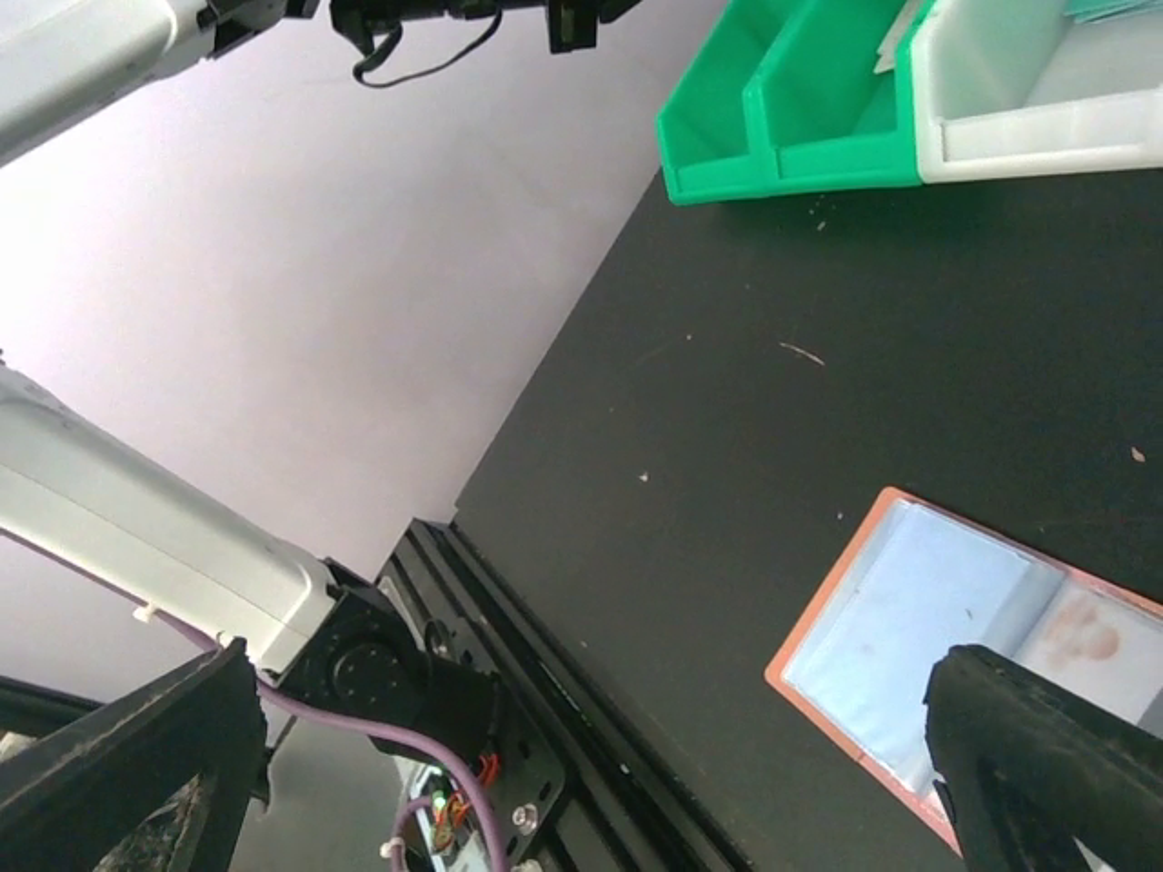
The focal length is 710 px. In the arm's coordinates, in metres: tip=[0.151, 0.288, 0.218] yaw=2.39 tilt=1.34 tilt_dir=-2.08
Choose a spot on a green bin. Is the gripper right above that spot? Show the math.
Green bin: pixel (782, 108)
Spot straight below the gripper: below the image
Error right in the image ≈ 0.026 m
Error up in the image ≈ 0.422 m
Image right, in the arm's axes = (cos(yaw), sin(yaw)) = (cos(2.39), sin(2.39)) = (-0.731, 0.683)
Image up, in the arm's axes = (-sin(yaw), cos(yaw)) = (-0.683, -0.731)
Move = error right × image right + error up × image up = 0.026 × (-0.731, 0.683) + 0.422 × (-0.683, -0.731) = (-0.307, -0.291) m
New position = tip + move = (0.151, 0.288) + (-0.307, -0.291) = (-0.156, -0.003) m
Distance to move = √((-0.307)² + (-0.291)²) = 0.423 m
Lined up (within 0.02 m)? 0.423 ≥ 0.02, so no
